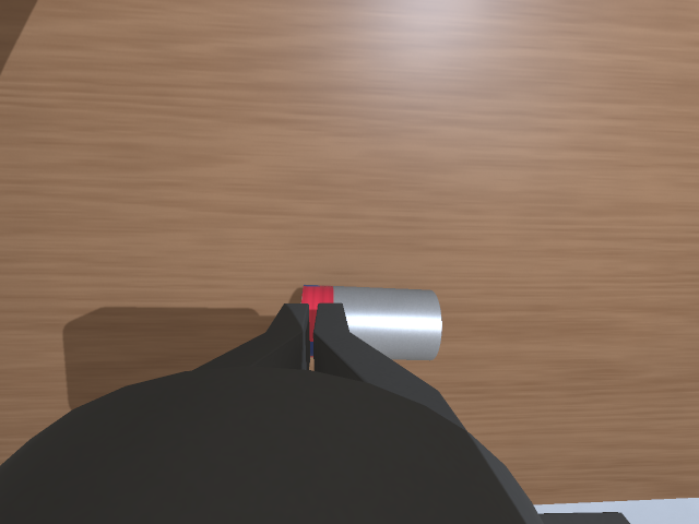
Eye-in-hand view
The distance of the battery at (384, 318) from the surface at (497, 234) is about 7.3 cm.
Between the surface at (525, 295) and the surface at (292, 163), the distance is 13.6 cm.
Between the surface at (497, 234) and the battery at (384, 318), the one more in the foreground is the battery at (384, 318).
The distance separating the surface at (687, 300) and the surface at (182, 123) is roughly 27.2 cm.
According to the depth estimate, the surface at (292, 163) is 15.8 cm from the camera.
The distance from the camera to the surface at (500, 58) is 15.1 cm.
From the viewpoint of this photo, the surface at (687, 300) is 19.4 cm away.
